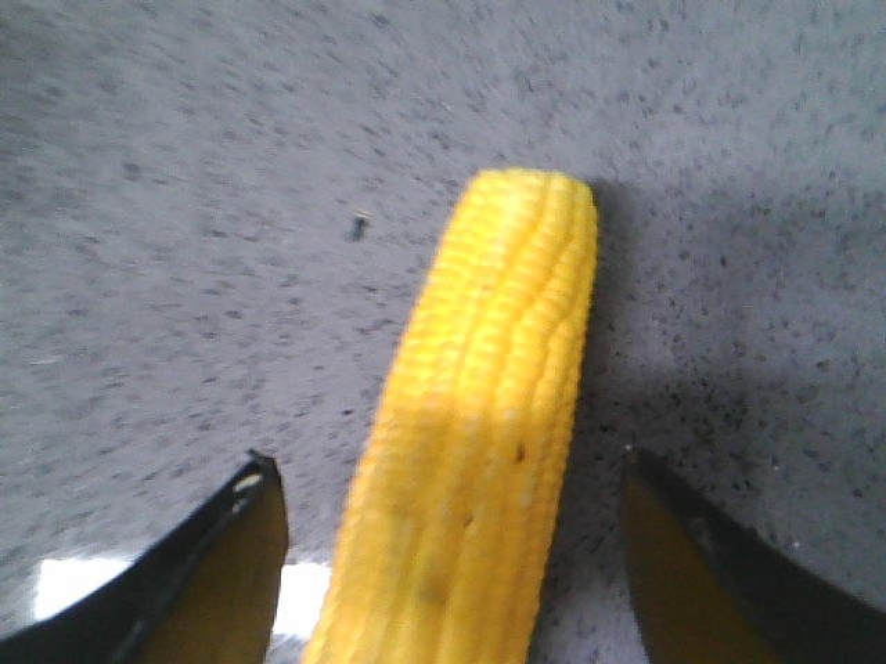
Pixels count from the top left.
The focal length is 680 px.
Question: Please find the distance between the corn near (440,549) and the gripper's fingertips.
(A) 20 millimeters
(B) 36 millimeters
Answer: (B) 36 millimeters

